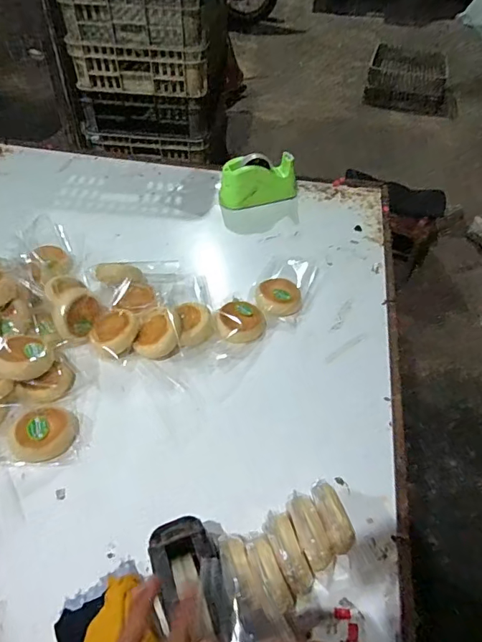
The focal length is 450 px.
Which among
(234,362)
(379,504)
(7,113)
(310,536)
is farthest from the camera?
(7,113)

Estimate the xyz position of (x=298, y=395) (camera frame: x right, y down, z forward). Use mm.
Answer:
(100, 130, 793)

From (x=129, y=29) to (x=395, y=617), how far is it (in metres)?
1.462

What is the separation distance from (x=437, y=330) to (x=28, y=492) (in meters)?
1.070

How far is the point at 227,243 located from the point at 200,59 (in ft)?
1.960

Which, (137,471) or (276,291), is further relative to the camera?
(276,291)

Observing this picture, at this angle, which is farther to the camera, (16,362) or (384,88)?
(384,88)

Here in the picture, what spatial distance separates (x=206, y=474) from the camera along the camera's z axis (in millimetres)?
688

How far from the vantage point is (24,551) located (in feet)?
2.008

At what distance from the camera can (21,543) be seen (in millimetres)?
618

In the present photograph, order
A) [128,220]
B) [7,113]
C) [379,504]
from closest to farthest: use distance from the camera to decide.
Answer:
[379,504]
[128,220]
[7,113]

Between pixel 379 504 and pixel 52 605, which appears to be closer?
pixel 52 605

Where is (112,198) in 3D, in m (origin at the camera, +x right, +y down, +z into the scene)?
(-0.332, -0.317, 1.173)

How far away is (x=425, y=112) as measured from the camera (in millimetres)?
2341

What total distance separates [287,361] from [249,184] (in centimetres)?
52.9

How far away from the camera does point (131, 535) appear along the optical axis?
0.626 meters

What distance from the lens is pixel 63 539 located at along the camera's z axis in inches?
24.56

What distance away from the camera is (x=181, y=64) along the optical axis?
1302 mm

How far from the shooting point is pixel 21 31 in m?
1.960

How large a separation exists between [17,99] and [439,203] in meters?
1.950

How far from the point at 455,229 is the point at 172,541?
1.503m

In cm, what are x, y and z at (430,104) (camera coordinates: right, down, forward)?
(96.6, -110.1, 230.4)

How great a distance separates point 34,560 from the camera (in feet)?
1.986
